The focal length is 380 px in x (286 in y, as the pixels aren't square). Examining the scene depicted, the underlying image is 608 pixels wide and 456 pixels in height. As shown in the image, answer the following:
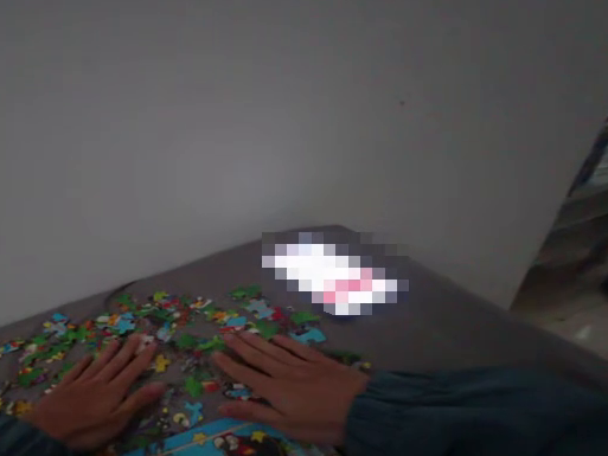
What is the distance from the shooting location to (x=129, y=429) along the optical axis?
0.27 metres

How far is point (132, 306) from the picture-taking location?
0.43 m

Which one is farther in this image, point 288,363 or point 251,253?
point 251,253

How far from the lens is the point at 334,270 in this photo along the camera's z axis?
1.512 ft

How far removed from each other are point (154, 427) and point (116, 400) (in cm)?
4.6

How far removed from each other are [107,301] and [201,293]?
0.430ft

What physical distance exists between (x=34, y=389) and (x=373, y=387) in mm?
334

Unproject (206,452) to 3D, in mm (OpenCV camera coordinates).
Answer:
(-67, 236, 261)

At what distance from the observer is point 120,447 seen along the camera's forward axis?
0.852 ft

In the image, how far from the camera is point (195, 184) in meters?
0.60

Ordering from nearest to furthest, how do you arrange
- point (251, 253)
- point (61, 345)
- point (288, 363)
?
point (288, 363) < point (61, 345) < point (251, 253)

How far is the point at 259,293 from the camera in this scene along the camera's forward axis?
45.0 cm

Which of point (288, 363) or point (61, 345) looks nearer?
point (288, 363)

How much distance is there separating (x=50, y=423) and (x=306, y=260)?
356 millimetres

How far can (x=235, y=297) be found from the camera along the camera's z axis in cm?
44.4

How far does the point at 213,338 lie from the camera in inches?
14.97

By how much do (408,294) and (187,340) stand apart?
0.23 metres

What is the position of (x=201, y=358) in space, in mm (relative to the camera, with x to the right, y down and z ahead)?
(-95, 173, 355)

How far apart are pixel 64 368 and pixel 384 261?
0.38 metres

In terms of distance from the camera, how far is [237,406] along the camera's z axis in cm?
28.2

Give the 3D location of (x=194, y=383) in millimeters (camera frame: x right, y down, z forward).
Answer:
(-95, 195, 326)

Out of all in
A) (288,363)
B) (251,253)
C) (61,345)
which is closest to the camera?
(288,363)
